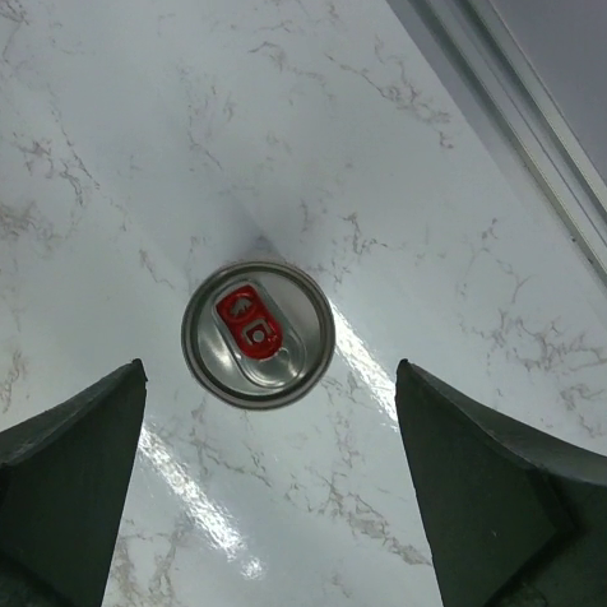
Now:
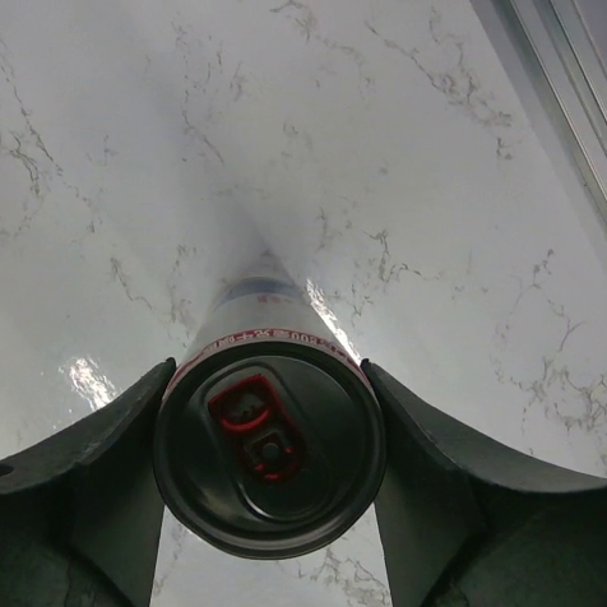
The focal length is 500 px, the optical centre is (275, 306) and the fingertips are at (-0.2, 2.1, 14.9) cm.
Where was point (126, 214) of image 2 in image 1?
[150, 215]
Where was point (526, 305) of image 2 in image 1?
[478, 266]
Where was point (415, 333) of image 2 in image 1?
[387, 295]
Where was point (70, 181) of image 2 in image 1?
[106, 193]
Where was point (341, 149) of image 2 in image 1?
[313, 151]
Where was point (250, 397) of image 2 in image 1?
[243, 300]
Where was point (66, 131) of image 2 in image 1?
[101, 155]
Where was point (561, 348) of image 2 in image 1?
[514, 300]
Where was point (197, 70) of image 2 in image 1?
[197, 101]
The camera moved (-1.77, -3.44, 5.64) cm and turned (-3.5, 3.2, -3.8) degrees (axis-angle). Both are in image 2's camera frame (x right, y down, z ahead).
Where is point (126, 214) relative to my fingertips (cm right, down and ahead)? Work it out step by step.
In image 1: (150, 215)
Lens distortion: small
Corrected for the turn = (150, 215) rotated by (3.5, -3.2, 3.8) degrees = (126, 172)
Parallax in y = 172 - 214 = -42 px
Pixels from centre = 172 - 306 = -134 px
Depth = (focal length × move down - pixels from centre × move ahead) / parallax = (500 × (-3.44) - (-134) × 5.64) / (-42) = (-1720 - (-755.76)) / (-42) = -964.24 / (-42) = 23.0 cm
Right of the camera = (x - centre x) × depth / focal length = (126 - 275) × 23.0 / 500 = -6.9 cm
Down from the camera = (y - centre y) × depth / focal length = (214 - 306) × 23.0 / 500 = -4.2 cm
Offset = (right, down, depth) - fingertips = (-6.9, -4.2, 23.0) - (-0.2, 2.1, 14.9) = (-6.7, -6.3, 8.1) cm
Between the fingers? no
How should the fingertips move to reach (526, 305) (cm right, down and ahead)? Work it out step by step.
In image 1: (478, 266)
Lens distortion: small
Corrected for the turn = (478, 266) rotated by (3.5, -3.2, 3.8) degrees = (450, 249)
Parallax in x = 450 - 526 = -76 px
Pixels from centre = 450 - 275 = 175 px
Depth = (focal length × move right - pixels from centre × move ahead) / parallax = (500 × (-1.77) - 175 × 5.64) / (-76) = (-885 - 987) / (-76) = -1872 / (-76) = 24.6 cm
Right of the camera = (x - centre x) × depth / focal length = (526 - 275) × 24.6 / 500 = 12.3 cm
Down from the camera = (y - centre y) × depth / focal length = (305 - 306) × 24.6 / 500 = 0.0 cm
Offset = (right, down, depth) - fingertips = (12.3, 0.0, 24.6) - (-0.2, 2.1, 14.9) = (12.5, -2.1, 9.7) cm
Between the fingers? no
